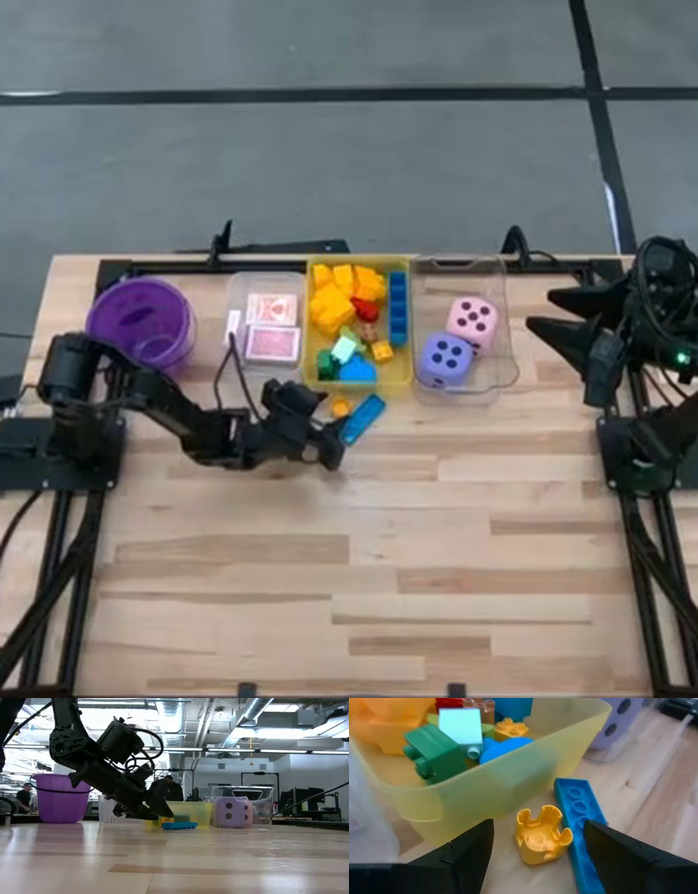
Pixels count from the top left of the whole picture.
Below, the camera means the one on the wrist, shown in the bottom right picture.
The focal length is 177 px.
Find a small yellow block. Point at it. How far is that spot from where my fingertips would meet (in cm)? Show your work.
Where the fingertips would meet: pixel (540, 828), depth ≈ 11.0 cm
Small yellow block: pixel (541, 834), depth ≈ 12.6 cm
Ahead = object depth - fingertip depth = 12.6 - 11.0 = 1.6 cm
Right of the fingertips ≈ 0.2 cm
Down from the fingertips ≈ 0.7 cm
Total distance = √(ahead² + right² + down²) = √(1.6² + 0.2² + 0.7²) = 1.8 cm
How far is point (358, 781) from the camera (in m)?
0.133
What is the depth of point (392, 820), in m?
0.126
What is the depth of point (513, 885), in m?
0.110
